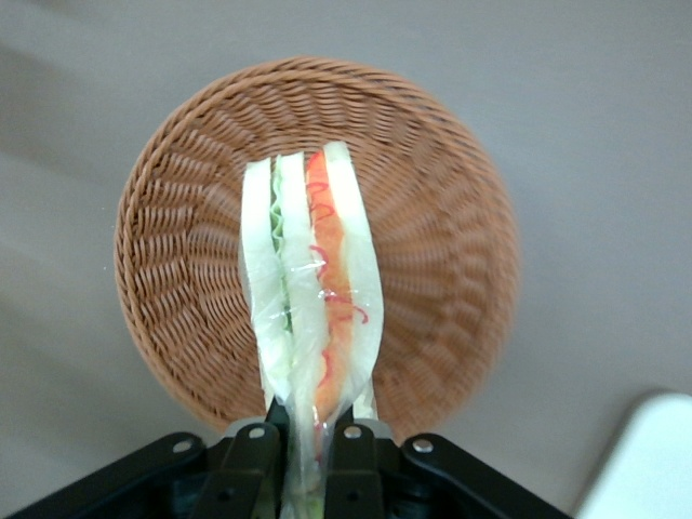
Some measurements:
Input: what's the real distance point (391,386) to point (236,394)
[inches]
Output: 5.0 in
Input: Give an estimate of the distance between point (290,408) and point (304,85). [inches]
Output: 8.9 in
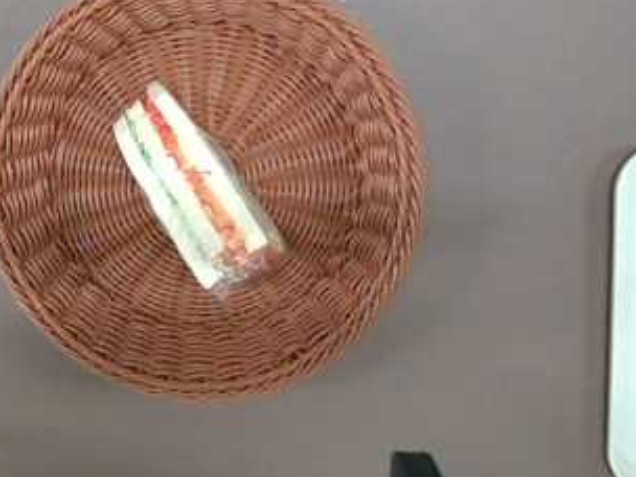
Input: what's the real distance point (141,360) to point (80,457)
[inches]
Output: 4.7 in
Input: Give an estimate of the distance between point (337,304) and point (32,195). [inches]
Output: 8.9 in
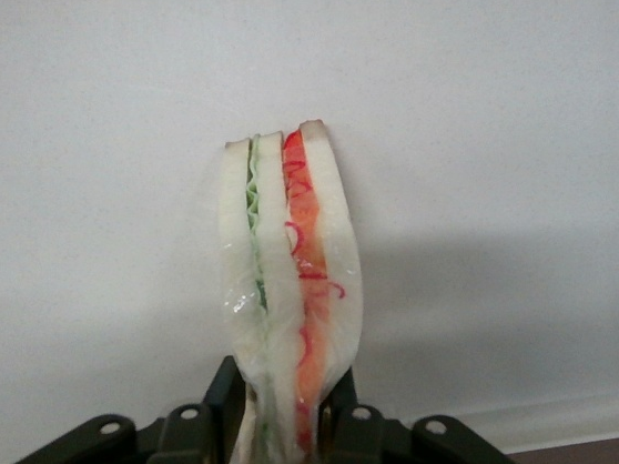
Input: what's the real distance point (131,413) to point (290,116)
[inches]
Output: 6.7 in
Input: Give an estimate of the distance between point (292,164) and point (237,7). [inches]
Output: 3.2 in
